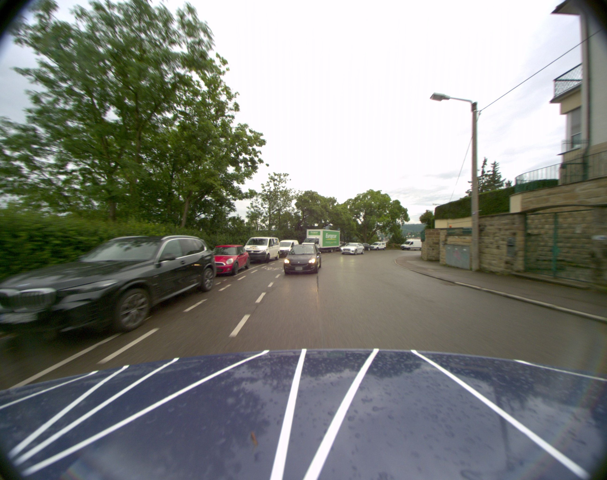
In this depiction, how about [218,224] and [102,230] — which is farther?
[218,224]

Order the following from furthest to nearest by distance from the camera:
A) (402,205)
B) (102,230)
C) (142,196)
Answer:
(402,205) → (142,196) → (102,230)

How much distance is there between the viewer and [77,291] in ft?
10.4

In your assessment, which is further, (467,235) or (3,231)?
(467,235)

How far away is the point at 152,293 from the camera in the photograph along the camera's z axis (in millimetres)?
4360

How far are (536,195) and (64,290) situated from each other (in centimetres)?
1680

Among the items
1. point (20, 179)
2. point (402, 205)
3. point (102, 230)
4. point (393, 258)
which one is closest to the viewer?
point (102, 230)

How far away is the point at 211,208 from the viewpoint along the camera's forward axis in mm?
16467

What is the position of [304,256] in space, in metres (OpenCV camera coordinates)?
(0.01, 0.71, 10.80)

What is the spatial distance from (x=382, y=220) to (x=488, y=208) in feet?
85.6

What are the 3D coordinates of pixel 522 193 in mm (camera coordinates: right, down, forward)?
(11217, -2508, 10997)

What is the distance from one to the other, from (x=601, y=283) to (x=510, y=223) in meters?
3.32

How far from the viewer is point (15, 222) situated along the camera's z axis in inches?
210

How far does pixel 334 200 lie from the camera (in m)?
39.1

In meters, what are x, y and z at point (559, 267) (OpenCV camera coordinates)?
(10.10, 0.97, 8.43)

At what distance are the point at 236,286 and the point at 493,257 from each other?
11.0 meters

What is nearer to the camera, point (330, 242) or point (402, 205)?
point (330, 242)

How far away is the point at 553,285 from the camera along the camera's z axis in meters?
6.89

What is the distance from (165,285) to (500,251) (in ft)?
40.3

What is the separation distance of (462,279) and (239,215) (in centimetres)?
1917

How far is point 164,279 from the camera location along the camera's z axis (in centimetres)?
470

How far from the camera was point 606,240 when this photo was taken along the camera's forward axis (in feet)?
18.9

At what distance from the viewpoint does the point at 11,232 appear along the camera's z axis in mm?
5242
